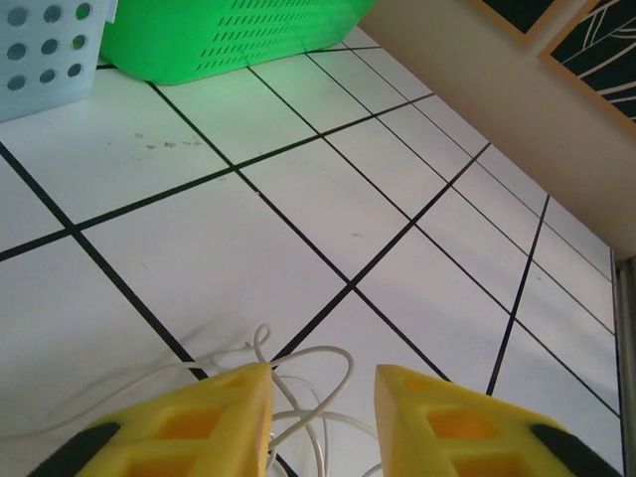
Where is the green basket at (230, 34) vertically relative to where my hand is pointing, in the wrist camera image, in centimeters? Answer in a sentence. -> Jog 8.0 centimeters up.
Is the green basket at (230, 34) to your left, gripper-wise? Answer yes or no. -> yes
What's the remaining forward stroke to the green basket at (230, 34), in centimeters? Tell me briefly. -> 21.0 centimeters along the approach axis.
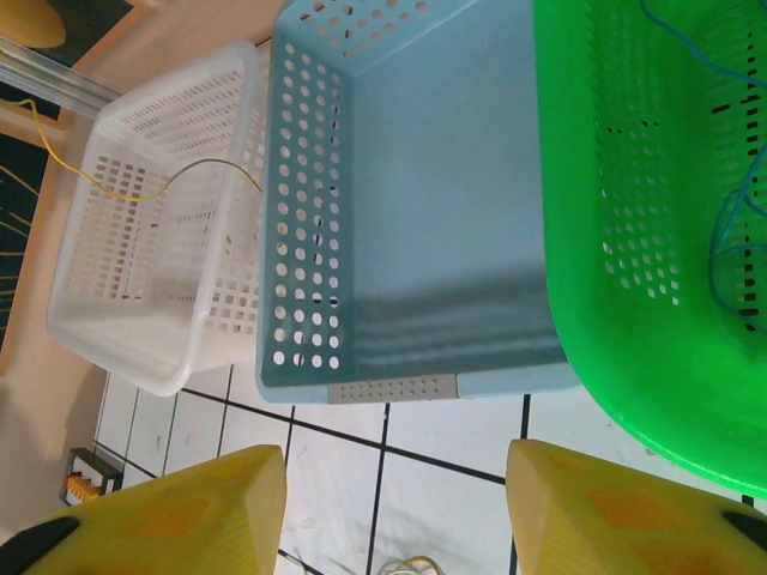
Where is the green basket at (622, 240) vertically relative to where my hand is pointing, in the wrist camera image, in centimeters? Answer in a sentence. -> Jog 0.9 centimeters up.
Is the light blue basket at (420, 180) to your left, gripper-wise? Answer yes or no. -> no
What's the remaining forward stroke to the green basket at (622, 240), in centimeters? Tell me briefly. -> 10.4 centimeters along the approach axis.
